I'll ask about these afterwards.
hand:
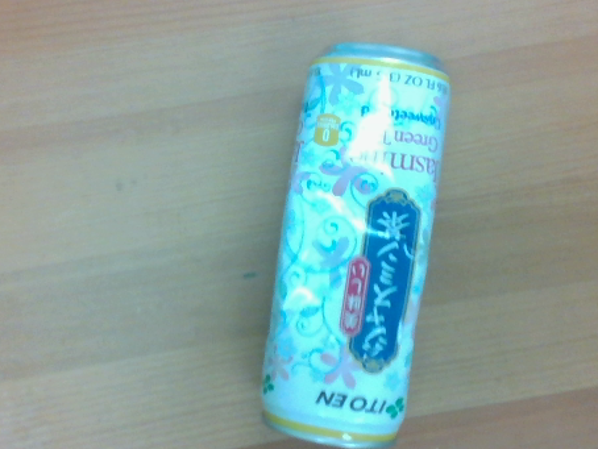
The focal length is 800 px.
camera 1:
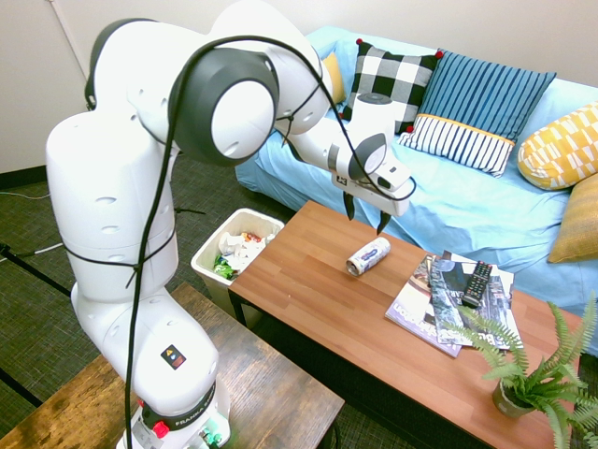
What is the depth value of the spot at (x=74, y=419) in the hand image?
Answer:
32.7 cm
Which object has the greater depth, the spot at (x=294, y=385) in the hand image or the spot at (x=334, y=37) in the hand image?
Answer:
the spot at (x=334, y=37) in the hand image
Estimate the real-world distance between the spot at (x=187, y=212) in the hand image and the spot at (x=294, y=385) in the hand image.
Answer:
9.1 cm
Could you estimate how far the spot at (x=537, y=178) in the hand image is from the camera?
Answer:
34.2 cm
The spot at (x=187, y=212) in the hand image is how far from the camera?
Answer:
33.3 cm
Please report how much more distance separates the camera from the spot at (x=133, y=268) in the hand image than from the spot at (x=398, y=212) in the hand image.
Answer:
4.6 cm
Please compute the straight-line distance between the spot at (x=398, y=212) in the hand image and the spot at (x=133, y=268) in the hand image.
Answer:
11.6 cm
